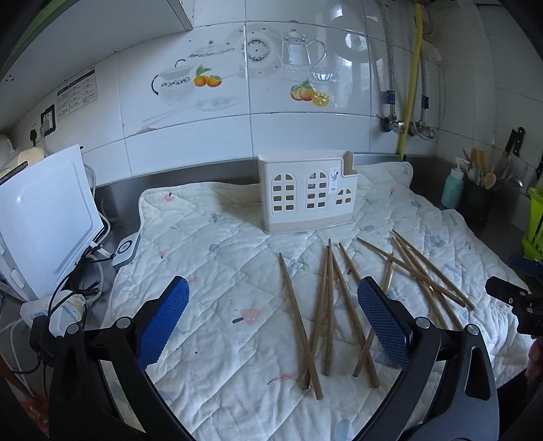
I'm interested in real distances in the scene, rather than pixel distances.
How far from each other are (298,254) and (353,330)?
0.532 feet

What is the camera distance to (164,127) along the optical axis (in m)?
0.417

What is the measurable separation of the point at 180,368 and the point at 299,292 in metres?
0.185

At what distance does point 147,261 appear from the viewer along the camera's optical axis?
0.328 meters

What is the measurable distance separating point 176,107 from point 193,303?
42.1 centimetres

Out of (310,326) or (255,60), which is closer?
(310,326)

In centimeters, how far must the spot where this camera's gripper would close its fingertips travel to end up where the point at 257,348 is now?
13.0

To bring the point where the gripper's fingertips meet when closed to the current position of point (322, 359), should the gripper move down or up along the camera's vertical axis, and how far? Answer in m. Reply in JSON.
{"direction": "down", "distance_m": 0.116}

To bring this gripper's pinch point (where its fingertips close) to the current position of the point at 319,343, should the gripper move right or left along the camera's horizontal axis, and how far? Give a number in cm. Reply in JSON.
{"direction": "right", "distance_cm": 5.2}

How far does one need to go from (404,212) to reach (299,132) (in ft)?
1.088

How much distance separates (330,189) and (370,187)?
0.242 meters

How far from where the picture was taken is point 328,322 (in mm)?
226

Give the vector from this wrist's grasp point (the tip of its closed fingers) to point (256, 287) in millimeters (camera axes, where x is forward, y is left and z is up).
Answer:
(153, 24, -61)

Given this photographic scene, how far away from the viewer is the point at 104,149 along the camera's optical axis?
39.7 cm

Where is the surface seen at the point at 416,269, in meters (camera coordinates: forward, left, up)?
(0.282, -0.237, -0.084)

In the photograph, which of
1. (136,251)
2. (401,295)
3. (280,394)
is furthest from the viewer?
(136,251)

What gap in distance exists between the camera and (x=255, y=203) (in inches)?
19.95

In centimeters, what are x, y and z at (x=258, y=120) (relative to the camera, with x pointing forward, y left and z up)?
(45.6, 3.5, 23.3)

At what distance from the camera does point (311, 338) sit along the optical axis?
210 millimetres

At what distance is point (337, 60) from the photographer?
0.400 meters

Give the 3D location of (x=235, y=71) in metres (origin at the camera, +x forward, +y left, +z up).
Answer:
(0.385, 0.087, 0.339)

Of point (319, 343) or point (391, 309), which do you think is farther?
point (319, 343)

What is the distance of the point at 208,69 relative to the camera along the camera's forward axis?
371 millimetres

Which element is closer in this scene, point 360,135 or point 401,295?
point 401,295

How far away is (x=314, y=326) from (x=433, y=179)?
698mm

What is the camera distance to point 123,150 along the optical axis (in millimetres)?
414

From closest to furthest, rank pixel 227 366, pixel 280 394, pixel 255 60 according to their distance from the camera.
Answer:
pixel 280 394 → pixel 227 366 → pixel 255 60
